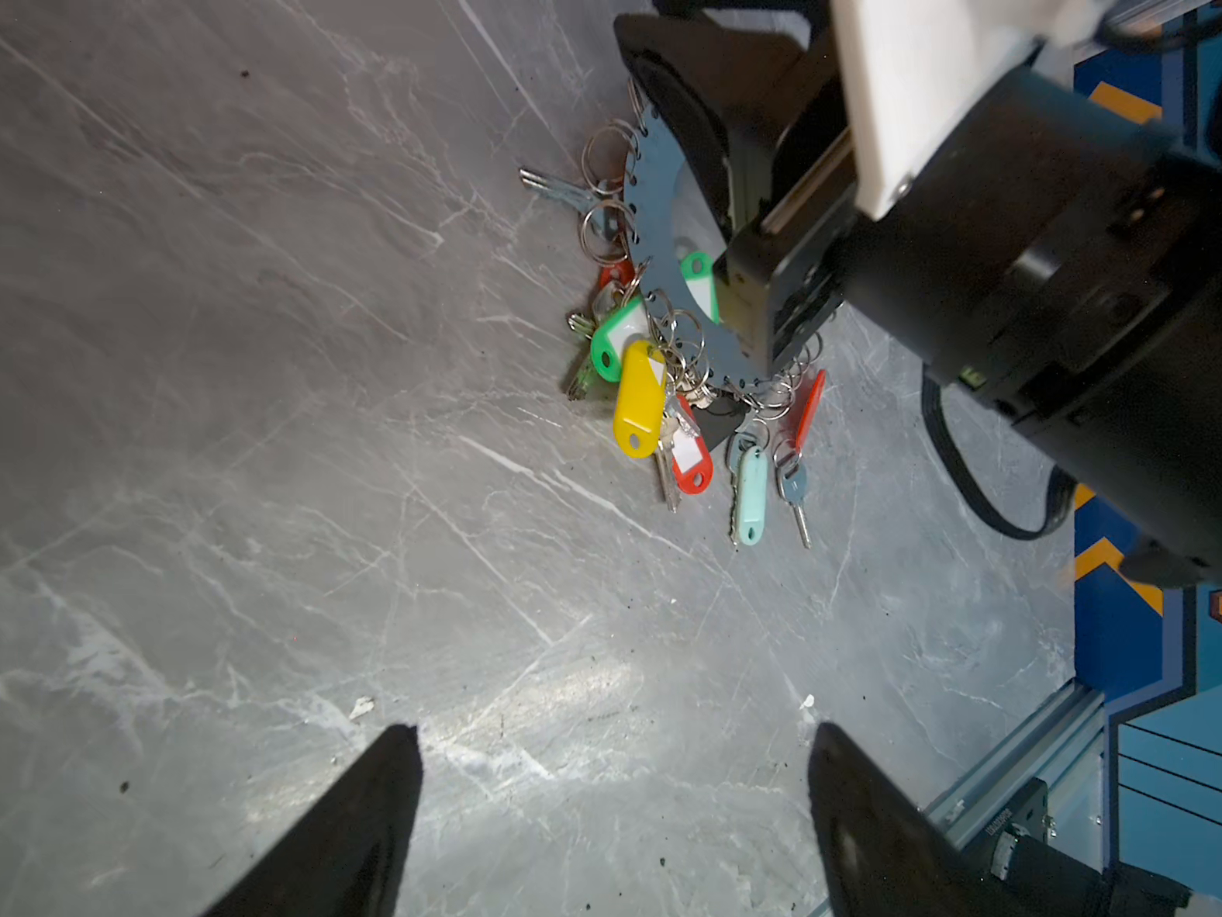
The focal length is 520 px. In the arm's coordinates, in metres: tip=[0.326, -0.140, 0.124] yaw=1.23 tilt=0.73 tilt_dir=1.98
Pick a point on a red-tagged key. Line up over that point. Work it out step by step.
Red-tagged key: pixel (816, 392)
Spot straight below the gripper: (436, 609)
Gap right in the picture ≈ 0.208 m
Gap up in the picture ≈ 0.086 m
Picture right, in the arm's axes = (cos(yaw), sin(yaw)) = (cos(1.23), sin(1.23)) = (0.334, 0.942)
Picture up, in the arm's axes = (-sin(yaw), cos(yaw)) = (-0.942, 0.334)
Move = gap right × picture right + gap up × picture up = 0.208 × (0.334, 0.942) + 0.086 × (-0.942, 0.334) = (-0.012, 0.225) m
Goal = tip + move = (0.326, -0.140) + (-0.012, 0.225) = (0.314, 0.085) m
Length of the move = √((-0.012)² + 0.225²) = 0.225 m
Lined up already (within 0.02 m)? 0.225 ≥ 0.02, so no
